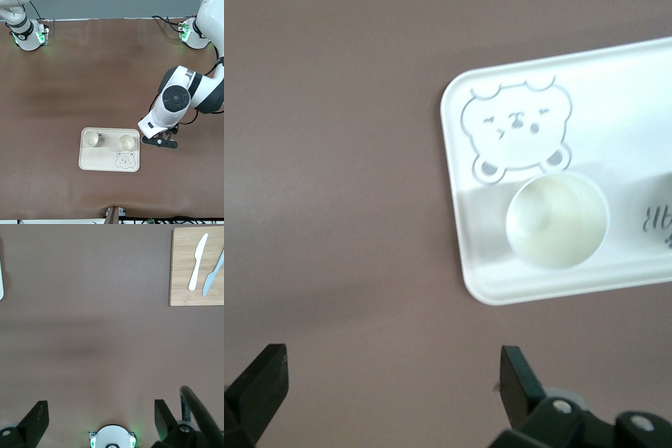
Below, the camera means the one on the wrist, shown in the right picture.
am i left of the tray located at (x=637, y=104)
Return a boolean.
True
The tray located at (x=637, y=104) is how far from the camera (cm)? Reply in plain English.
Depth: 33.2 cm.
